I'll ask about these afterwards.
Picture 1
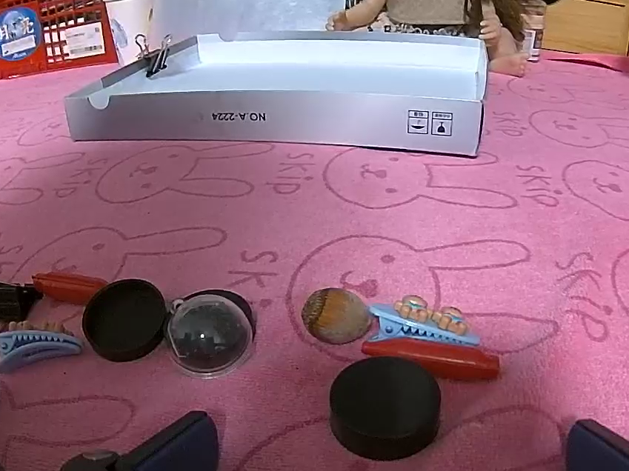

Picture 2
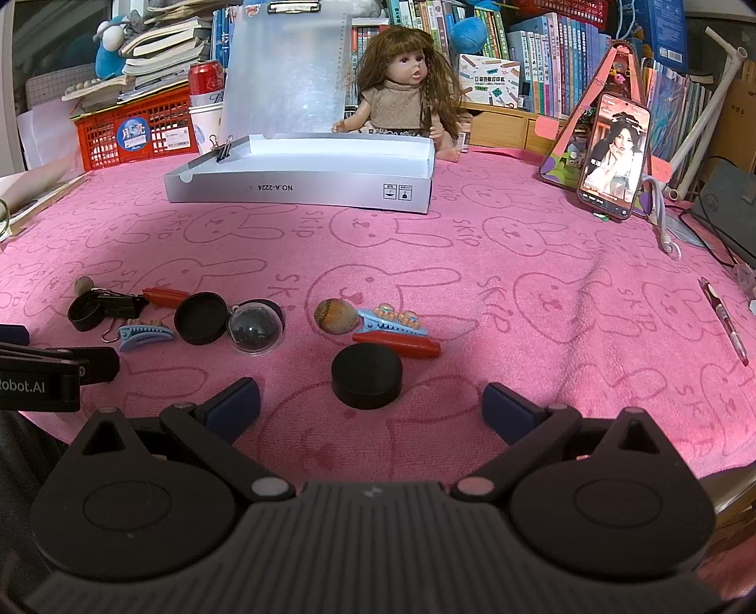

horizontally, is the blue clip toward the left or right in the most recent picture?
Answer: Left.
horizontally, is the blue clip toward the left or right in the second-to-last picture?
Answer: Right.
